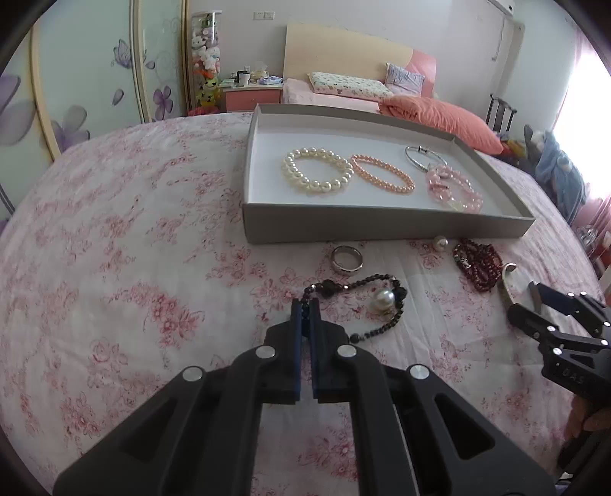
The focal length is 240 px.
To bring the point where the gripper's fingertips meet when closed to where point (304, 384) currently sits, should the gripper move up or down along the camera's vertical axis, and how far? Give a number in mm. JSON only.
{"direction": "down", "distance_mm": 32}

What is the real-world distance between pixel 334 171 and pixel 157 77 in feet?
5.566

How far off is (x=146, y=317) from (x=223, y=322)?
0.050 meters

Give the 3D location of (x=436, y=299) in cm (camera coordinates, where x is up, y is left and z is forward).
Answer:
(-3.5, -9.1, 14.1)

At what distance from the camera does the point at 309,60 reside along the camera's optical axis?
5.010 ft

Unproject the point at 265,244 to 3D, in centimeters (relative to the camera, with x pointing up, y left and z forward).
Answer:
(0.3, 2.6, 15.6)

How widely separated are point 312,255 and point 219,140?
198mm

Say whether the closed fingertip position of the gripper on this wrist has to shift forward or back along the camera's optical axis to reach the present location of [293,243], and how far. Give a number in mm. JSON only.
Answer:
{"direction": "forward", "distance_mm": 28}

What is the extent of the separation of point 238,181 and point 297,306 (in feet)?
0.441

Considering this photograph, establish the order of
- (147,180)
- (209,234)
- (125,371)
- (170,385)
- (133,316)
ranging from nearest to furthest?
(170,385) → (125,371) → (133,316) → (209,234) → (147,180)

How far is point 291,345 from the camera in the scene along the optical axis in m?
0.077

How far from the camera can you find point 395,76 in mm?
1558

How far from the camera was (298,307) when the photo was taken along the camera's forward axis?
11.1cm

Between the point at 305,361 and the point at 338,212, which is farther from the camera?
the point at 338,212

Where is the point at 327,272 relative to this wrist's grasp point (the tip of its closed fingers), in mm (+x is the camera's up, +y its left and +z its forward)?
(20, -15, 17)

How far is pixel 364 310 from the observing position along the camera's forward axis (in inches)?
5.21

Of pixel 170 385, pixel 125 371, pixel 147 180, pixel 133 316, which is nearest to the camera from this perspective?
pixel 170 385

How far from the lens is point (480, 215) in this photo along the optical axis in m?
0.156

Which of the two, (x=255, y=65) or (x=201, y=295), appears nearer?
(x=201, y=295)

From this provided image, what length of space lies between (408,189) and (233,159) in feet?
0.587

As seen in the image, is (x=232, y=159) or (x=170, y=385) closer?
(x=170, y=385)

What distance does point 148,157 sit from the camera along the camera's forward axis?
221 millimetres

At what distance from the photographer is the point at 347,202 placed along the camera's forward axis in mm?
190

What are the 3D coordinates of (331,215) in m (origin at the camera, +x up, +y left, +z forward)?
(0.020, -0.016, 0.140)

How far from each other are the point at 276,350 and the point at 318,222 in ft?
0.290

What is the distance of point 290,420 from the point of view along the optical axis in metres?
0.090

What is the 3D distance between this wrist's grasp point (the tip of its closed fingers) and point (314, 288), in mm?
15
